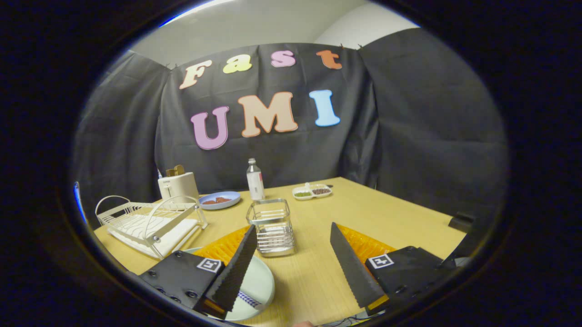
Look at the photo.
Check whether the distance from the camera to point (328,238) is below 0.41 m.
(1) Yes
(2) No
1
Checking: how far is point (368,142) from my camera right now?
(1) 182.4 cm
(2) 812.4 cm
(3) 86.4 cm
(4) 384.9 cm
3
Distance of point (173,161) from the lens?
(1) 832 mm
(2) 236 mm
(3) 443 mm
1
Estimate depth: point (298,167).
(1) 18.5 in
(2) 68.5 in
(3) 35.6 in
3
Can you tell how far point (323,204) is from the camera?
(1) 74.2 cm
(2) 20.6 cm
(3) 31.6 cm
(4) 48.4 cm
4
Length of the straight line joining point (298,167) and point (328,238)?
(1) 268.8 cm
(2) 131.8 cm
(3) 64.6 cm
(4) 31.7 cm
3
